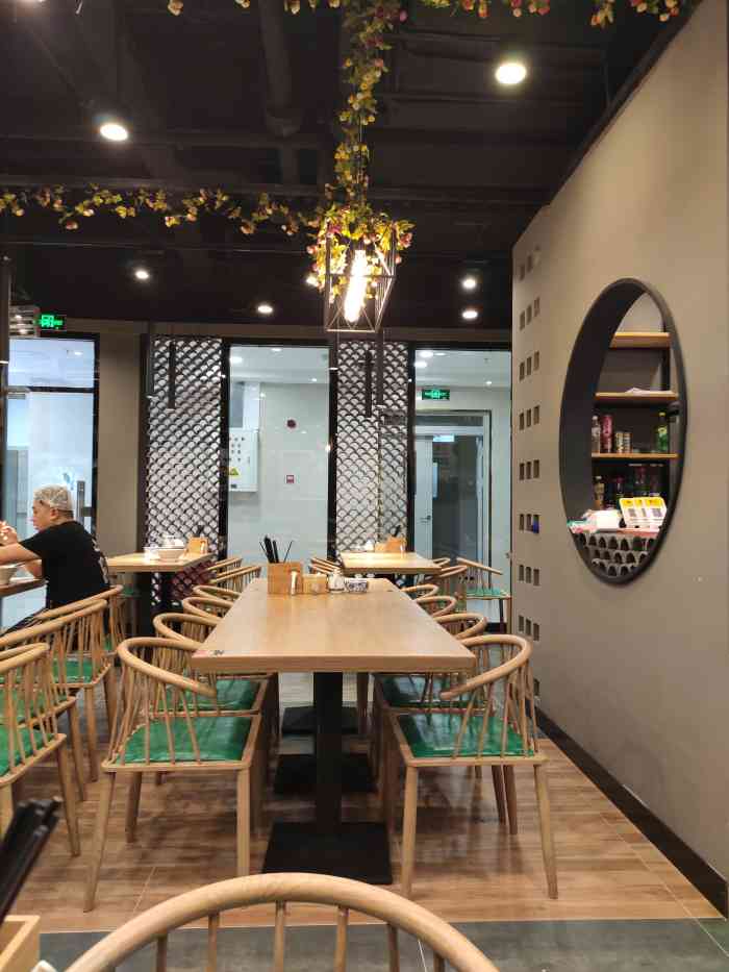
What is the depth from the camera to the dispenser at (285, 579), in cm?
364.8
